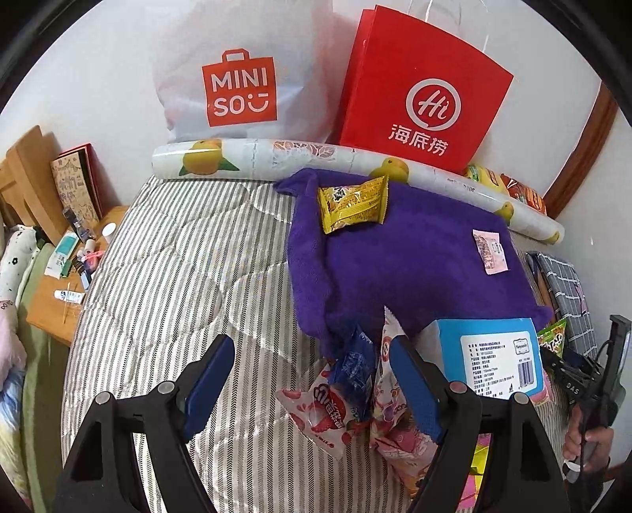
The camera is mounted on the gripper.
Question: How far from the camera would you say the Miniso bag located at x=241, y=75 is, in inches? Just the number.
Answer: 8

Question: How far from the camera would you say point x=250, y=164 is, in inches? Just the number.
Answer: 11

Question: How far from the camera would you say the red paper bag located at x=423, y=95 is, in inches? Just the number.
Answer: 9

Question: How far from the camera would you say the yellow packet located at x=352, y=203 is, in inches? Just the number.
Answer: 10

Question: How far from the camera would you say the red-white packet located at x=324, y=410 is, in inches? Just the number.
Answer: 6

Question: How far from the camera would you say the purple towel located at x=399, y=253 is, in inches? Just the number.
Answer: 11

